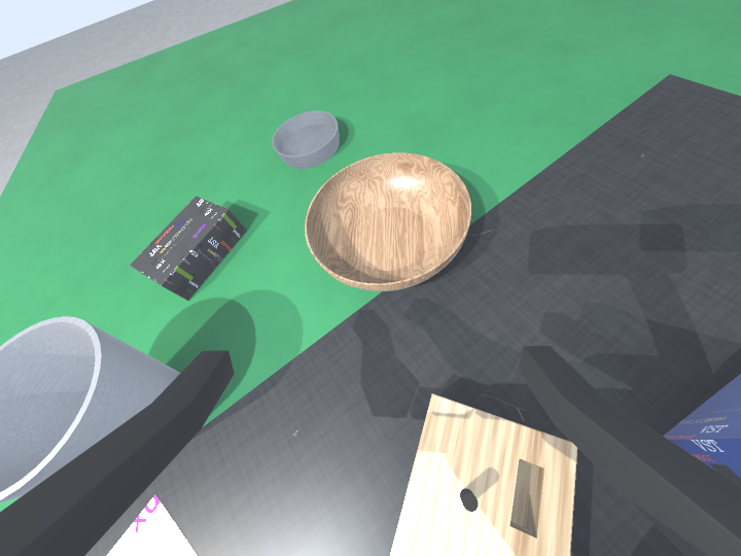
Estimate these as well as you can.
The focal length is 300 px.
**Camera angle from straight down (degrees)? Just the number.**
31

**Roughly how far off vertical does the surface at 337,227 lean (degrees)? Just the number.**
58

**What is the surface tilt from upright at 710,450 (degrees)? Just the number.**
0

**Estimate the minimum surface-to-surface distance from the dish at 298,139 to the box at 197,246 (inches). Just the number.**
3

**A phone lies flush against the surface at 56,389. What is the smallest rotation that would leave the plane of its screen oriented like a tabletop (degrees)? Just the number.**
81

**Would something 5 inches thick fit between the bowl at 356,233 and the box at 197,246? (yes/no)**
No

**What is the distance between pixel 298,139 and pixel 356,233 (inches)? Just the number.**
6

